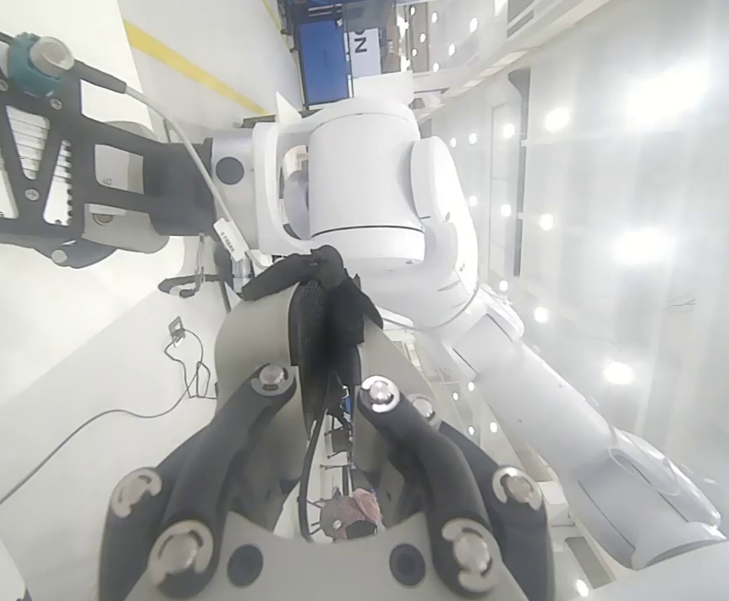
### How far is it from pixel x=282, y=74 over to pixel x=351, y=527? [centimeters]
538.4

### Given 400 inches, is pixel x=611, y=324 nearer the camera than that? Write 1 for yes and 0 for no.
1

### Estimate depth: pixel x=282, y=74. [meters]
4.901

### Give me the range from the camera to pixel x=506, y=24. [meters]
5.481

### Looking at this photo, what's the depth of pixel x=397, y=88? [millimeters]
6075

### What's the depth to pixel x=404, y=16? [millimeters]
5795

